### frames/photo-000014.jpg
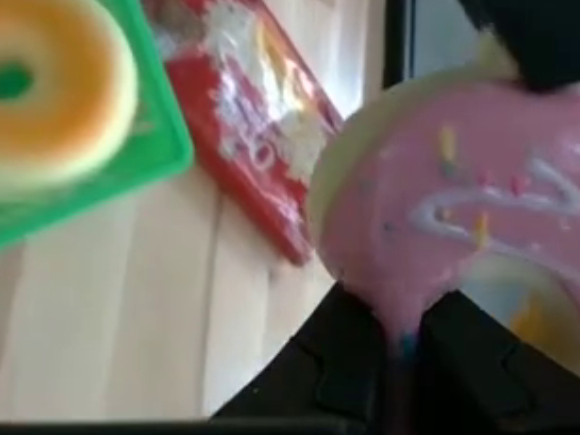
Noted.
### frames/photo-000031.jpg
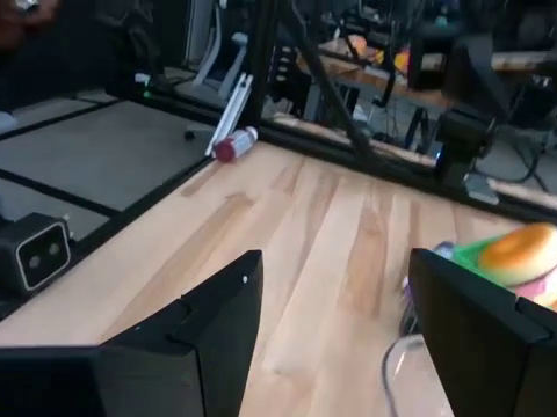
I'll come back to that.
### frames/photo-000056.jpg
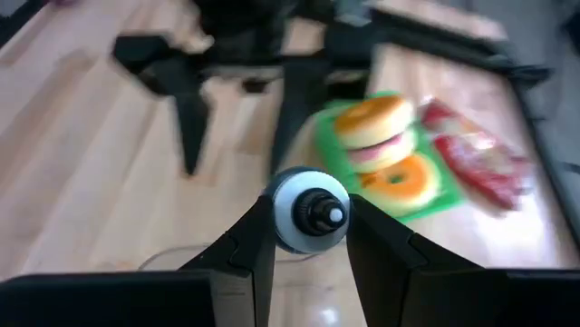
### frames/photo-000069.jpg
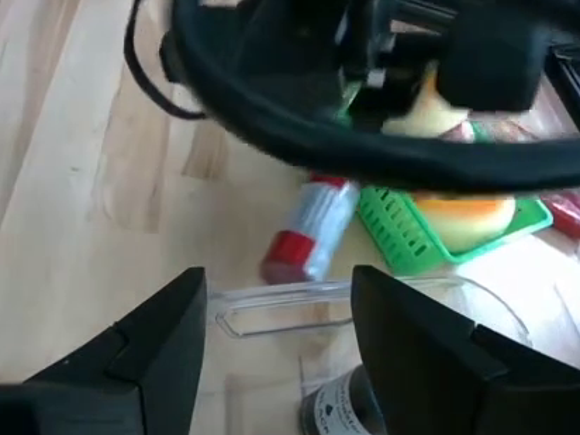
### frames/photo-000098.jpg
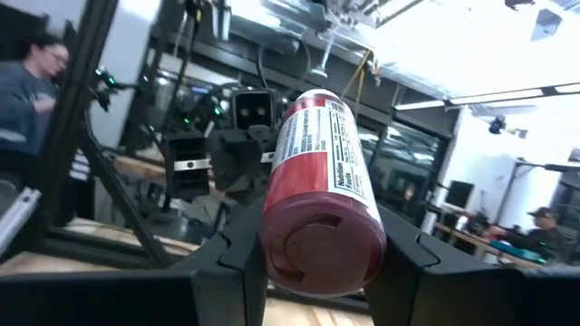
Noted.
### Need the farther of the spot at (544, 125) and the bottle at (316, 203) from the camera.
The spot at (544, 125), it's more distant.

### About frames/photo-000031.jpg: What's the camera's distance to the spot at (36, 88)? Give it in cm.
About 267.7 cm.

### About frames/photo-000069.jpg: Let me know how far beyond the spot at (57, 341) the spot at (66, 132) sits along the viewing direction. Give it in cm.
I'd say 6.9 cm.

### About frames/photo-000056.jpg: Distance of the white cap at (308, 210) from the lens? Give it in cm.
I'd say 9.5 cm.

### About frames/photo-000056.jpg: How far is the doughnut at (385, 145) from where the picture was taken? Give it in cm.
It's roughly 29.7 cm from the lens.

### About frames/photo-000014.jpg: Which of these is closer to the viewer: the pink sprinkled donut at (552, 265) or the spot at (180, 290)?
The closer one is the pink sprinkled donut at (552, 265).

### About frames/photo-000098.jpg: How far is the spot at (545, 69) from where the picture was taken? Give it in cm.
312.8 cm or so.

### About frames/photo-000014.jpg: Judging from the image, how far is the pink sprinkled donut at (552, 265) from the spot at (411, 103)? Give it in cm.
Just about 3.2 cm.

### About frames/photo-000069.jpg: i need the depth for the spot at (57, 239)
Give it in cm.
Approximately 25.0 cm.

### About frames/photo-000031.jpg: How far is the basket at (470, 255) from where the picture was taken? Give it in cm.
It's about 38.5 cm away.

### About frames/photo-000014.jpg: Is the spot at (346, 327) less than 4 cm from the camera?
No

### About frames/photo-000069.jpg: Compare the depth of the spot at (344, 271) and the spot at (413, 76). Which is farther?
Farther: the spot at (344, 271)

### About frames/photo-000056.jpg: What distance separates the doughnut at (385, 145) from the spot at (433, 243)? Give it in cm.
Estimated: 24.0 cm.

